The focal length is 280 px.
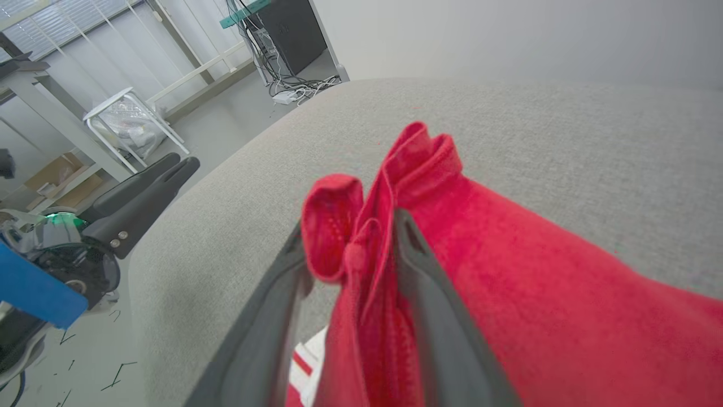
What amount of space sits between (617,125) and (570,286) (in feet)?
0.579

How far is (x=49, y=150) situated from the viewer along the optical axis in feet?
6.799

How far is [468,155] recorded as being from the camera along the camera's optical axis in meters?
0.253

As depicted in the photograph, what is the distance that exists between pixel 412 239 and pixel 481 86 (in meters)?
0.339

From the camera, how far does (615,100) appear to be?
0.254 meters

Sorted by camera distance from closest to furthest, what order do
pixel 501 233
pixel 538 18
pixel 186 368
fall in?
pixel 501 233 < pixel 186 368 < pixel 538 18

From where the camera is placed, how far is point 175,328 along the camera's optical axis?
231 mm

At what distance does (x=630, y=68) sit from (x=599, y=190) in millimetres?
439

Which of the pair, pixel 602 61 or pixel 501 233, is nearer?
pixel 501 233

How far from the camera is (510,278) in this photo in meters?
0.155

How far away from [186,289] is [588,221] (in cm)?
32.7

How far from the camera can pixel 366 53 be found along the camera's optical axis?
2.907 ft

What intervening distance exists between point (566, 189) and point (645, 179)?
4.9cm

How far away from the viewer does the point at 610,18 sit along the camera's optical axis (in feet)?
1.370

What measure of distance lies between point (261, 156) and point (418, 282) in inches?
14.71

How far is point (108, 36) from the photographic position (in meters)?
2.463

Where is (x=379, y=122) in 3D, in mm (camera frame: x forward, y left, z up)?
(363, -26, 101)

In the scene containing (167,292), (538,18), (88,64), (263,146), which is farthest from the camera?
(88,64)

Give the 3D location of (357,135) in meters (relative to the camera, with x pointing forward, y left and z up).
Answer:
(0.352, 0.004, 0.081)

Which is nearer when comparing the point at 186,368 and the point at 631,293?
the point at 631,293

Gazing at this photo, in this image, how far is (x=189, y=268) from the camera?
10.91 inches

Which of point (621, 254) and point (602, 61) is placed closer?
point (621, 254)

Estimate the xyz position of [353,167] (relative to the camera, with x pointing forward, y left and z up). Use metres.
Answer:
(0.295, 0.007, 0.034)
